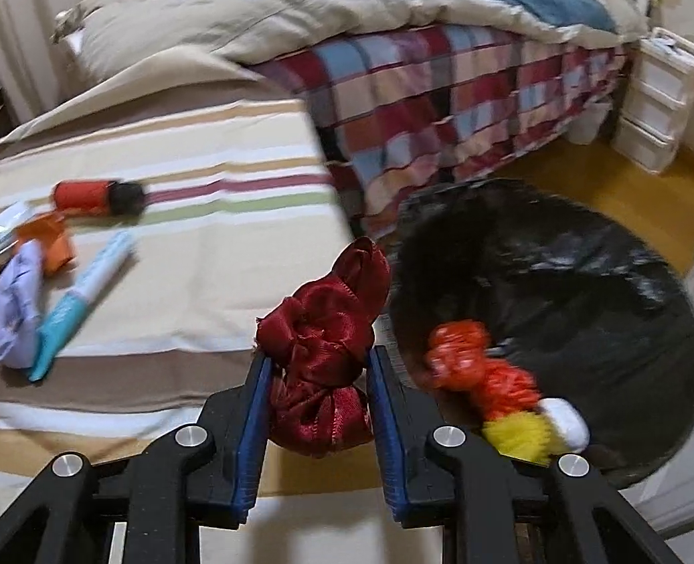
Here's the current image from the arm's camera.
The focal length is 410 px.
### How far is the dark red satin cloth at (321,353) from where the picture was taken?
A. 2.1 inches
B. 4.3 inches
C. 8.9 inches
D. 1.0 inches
B.

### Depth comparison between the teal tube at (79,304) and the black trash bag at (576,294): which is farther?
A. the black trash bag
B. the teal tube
A.

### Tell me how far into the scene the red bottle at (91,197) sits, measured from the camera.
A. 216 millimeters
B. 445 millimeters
A.

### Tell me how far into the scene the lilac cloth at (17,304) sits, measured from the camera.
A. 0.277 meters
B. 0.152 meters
B.

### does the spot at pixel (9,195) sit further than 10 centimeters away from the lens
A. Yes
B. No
A.

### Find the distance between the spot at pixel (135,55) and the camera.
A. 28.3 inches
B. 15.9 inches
B.

